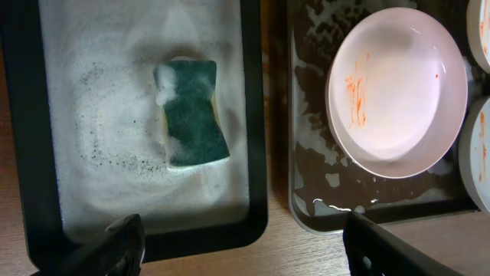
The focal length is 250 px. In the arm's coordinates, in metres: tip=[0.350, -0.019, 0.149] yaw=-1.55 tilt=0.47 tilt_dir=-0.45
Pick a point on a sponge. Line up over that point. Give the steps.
Sponge: pixel (194, 142)
Spot straight below the gripper: (209, 166)
Gap right in the picture ≈ -0.015 m
Gap up in the picture ≈ 0.024 m
Picture right, in the arm's axes = (cos(yaw), sin(yaw)) = (cos(-1.55), sin(-1.55)) = (0.021, -1.000)
Picture up, in the arm's axes = (-sin(yaw), cos(yaw)) = (1.000, 0.021)
Move = gap right · picture right + gap up · picture up = -0.015 · (0.021, -1.000) + 0.024 · (1.000, 0.021) = (0.024, 0.016) m
New position = tip + move = (0.350, -0.019) + (0.024, 0.016) = (0.374, -0.003) m
Length of the move = √(0.024² + 0.016²) = 0.029 m
Lined up to begin with (within 0.02 m)? 0.029 ≥ 0.02, so no
